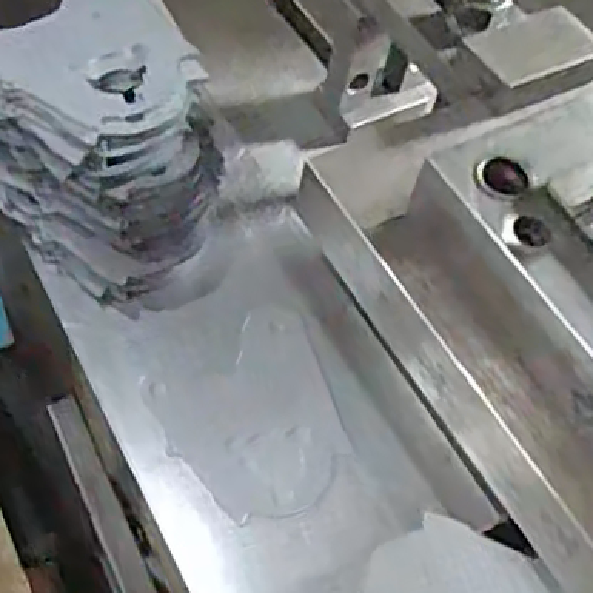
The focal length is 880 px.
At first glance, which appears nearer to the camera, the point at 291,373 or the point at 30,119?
the point at 30,119

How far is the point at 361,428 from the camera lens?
0.629 metres

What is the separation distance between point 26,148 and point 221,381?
0.207 meters

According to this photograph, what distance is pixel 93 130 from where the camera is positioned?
52.5 centimetres

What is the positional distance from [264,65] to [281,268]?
21.8 centimetres

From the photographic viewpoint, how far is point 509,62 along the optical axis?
585 millimetres

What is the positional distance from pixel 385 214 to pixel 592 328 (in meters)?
0.138

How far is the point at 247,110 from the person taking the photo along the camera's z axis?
786 millimetres

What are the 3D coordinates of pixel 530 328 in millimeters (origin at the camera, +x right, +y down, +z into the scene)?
(117, 17, 461)

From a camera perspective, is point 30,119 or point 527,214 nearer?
point 527,214

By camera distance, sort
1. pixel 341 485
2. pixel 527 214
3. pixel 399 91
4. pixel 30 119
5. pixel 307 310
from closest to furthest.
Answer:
1. pixel 527 214
2. pixel 30 119
3. pixel 341 485
4. pixel 307 310
5. pixel 399 91

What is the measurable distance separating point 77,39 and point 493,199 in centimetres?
29.1

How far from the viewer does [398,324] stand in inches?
20.44

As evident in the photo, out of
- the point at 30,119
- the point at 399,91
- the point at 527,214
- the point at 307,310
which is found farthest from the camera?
the point at 399,91

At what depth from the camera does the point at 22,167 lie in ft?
1.964

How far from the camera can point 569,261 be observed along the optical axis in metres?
0.460

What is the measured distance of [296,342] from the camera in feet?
2.126

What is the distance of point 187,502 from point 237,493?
1.35 inches

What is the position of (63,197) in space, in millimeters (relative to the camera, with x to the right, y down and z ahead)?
(-163, -69, 601)

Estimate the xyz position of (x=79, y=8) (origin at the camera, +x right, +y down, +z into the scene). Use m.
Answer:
(-0.147, -0.194, 0.585)

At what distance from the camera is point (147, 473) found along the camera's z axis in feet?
1.911

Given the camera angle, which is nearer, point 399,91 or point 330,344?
point 330,344

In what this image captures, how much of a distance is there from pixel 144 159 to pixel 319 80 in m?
0.284
